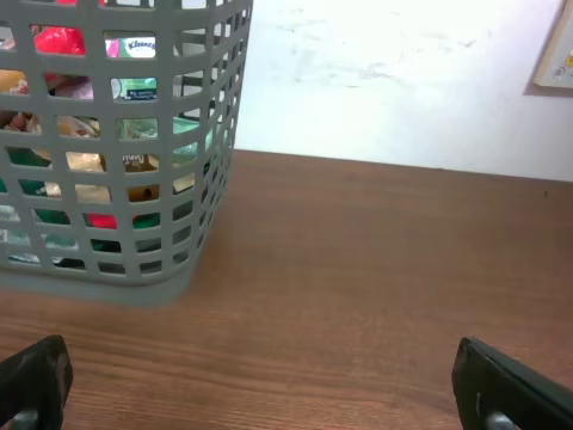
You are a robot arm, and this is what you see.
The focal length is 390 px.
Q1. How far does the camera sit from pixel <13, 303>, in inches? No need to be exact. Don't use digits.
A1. twelve inches

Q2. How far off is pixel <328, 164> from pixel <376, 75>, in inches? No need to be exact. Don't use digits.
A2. six inches

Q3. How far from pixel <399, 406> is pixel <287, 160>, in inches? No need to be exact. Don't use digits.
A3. sixteen inches

